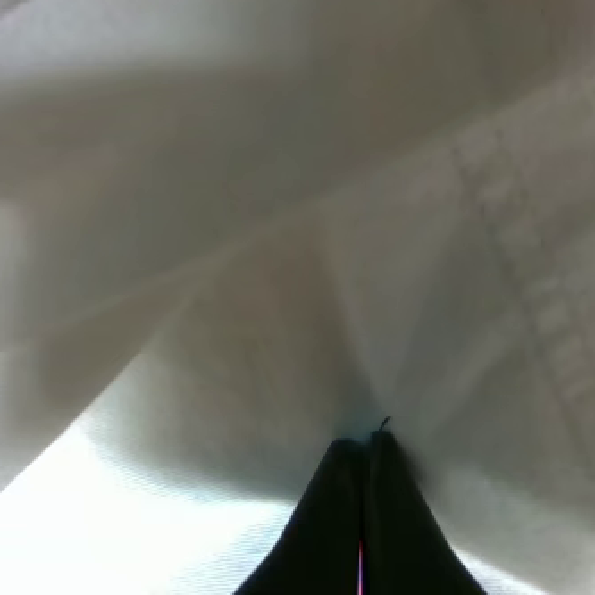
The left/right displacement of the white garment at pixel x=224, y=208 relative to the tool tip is 2.0 cm to the left.
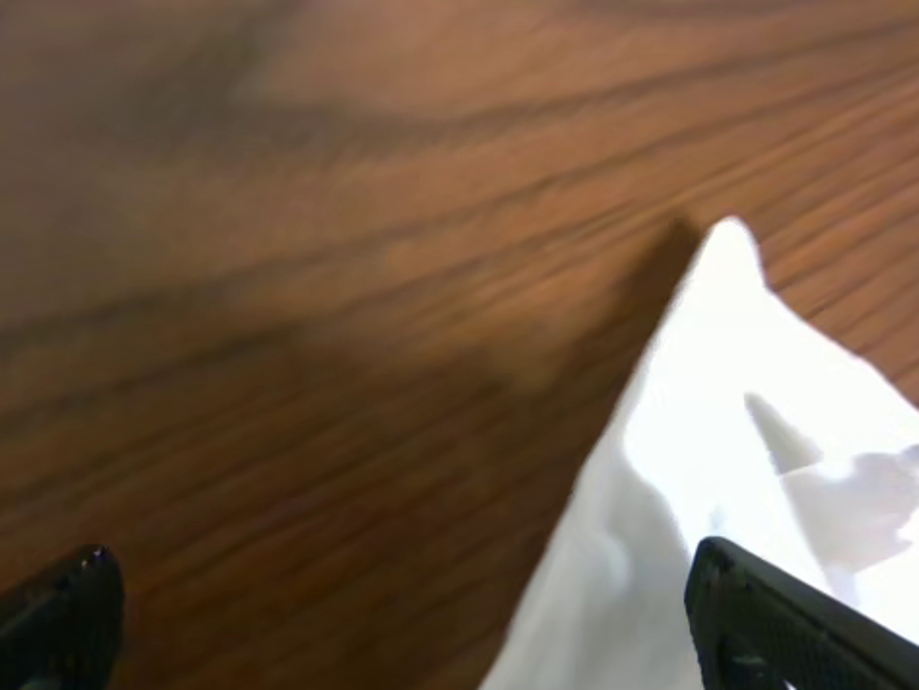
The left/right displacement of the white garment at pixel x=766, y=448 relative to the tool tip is 7.4 cm to the right.
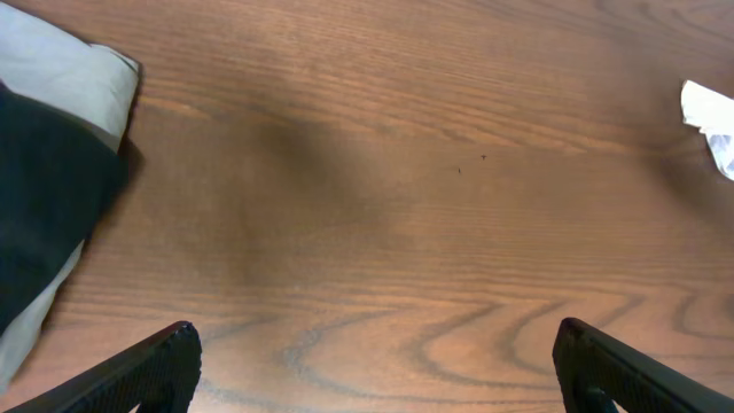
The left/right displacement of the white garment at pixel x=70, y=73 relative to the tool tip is 22.9 cm to the left.
